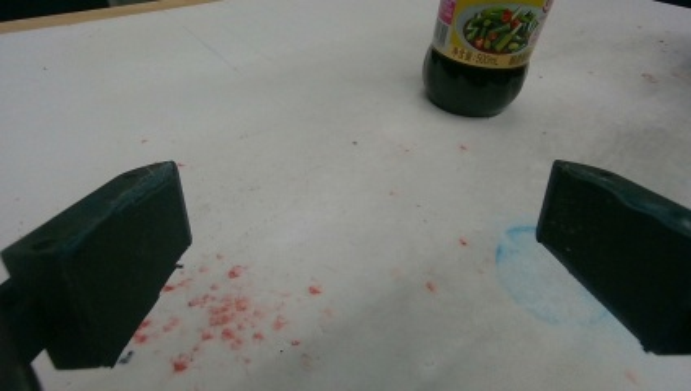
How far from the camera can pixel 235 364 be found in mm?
145

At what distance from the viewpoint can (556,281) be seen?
0.188m

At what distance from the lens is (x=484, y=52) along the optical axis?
0.814ft

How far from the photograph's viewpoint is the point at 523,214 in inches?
8.66

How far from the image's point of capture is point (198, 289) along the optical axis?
0.167 meters

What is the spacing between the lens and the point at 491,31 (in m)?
0.238

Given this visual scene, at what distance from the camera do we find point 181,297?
16.3cm

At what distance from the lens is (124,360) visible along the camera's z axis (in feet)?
0.461
